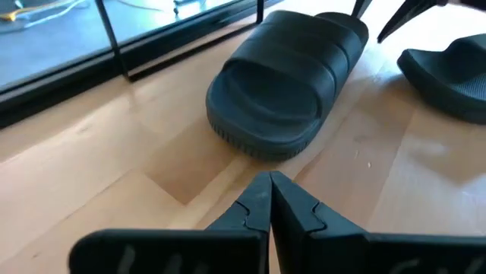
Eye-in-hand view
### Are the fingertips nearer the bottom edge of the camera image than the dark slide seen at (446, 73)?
Yes.

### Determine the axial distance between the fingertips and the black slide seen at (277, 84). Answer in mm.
The forward offset of the black slide seen at (277, 84) from the gripper's fingertips along the gripper's axis is 88 millimetres.

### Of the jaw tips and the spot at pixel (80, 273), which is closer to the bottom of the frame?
The spot at pixel (80, 273) is nearer the bottom of the frame than the jaw tips.

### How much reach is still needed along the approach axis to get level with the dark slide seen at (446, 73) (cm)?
Depth-wise, along the approach, the dark slide seen at (446, 73) lies in front of the fingers by 15.9 centimetres.

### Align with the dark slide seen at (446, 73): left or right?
Aligning the TCP with the dark slide seen at (446, 73) requires a shift to the right.

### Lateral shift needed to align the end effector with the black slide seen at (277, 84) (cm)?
For the fingers to line up with the black slide seen at (277, 84), the hand should shift 1.3 centimetres to the right.

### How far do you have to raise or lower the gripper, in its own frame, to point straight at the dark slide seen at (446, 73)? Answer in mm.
The TCP, moving up or down in the gripper's own frame to center on the dark slide seen at (446, 73), needs to go 34 millimetres up.

